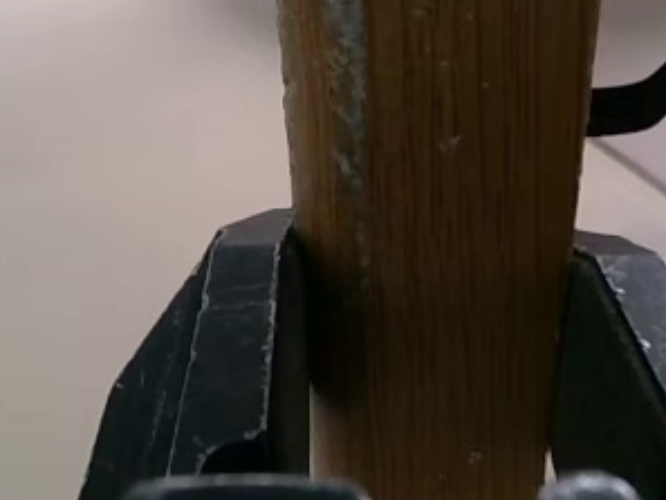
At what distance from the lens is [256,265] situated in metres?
0.087

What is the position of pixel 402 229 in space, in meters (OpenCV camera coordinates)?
(0.007, -0.002, 0.086)

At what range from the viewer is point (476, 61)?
0.078 m

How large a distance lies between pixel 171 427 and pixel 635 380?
0.037 meters

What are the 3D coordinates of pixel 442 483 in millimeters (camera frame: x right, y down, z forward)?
(13, 27, 104)

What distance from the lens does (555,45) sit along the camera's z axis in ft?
0.258

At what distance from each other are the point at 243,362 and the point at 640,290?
3.8 centimetres

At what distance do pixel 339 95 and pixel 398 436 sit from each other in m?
0.041

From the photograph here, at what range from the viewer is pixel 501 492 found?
0.105m

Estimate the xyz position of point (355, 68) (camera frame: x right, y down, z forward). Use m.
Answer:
(0.002, -0.016, 0.078)

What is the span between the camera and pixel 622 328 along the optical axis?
0.077m

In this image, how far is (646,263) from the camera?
0.288 ft

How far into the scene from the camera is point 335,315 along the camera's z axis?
9.2cm

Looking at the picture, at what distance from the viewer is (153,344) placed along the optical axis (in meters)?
0.075

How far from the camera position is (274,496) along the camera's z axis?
0.204 ft

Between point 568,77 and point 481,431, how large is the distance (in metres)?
0.042

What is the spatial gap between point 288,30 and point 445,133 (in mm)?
19
